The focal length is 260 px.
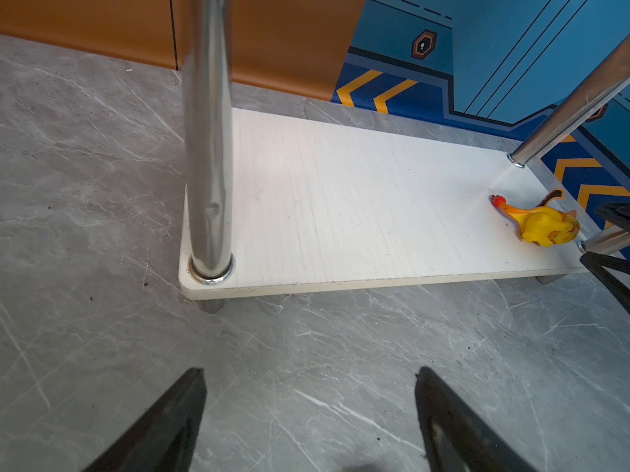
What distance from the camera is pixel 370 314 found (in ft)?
0.921

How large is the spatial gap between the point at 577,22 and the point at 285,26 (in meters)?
0.546

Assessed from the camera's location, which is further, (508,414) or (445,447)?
(508,414)

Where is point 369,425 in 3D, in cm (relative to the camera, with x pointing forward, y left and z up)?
(22.6, -4.6, -14.9)

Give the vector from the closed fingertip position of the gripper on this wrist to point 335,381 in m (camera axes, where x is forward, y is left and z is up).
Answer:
(0.140, -0.020, -0.071)

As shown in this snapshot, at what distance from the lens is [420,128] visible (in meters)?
0.541

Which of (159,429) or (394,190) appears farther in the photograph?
(394,190)

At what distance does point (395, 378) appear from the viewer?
0.833 feet

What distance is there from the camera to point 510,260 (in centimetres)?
29.4

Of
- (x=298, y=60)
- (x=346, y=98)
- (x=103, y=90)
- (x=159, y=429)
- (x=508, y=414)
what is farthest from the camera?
(x=346, y=98)

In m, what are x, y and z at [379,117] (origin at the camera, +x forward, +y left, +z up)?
(0.513, -0.125, 0.217)

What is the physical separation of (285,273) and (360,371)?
0.391 feet

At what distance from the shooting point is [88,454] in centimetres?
16.7

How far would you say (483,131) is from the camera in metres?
0.669

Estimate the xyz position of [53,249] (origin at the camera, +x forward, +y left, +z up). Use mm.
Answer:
(220, 221, -11)

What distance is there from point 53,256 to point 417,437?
34.1 centimetres

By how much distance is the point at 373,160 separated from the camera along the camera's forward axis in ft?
1.033

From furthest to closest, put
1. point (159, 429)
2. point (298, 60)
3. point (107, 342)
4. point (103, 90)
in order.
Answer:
1. point (298, 60)
2. point (103, 90)
3. point (107, 342)
4. point (159, 429)

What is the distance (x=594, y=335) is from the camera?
0.369m

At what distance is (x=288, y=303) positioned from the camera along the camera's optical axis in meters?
0.259

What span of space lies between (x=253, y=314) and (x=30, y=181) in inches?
9.44

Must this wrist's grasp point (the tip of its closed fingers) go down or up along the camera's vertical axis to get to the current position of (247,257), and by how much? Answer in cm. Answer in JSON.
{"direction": "up", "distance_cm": 3.4}

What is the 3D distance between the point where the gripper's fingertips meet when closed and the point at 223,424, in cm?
14.5

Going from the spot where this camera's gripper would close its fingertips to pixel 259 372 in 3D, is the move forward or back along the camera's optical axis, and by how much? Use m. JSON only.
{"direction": "forward", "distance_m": 0.126}

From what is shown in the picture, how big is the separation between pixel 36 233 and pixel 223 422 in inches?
8.55

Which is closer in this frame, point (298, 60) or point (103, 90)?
point (103, 90)

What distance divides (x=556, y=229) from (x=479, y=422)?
331 mm
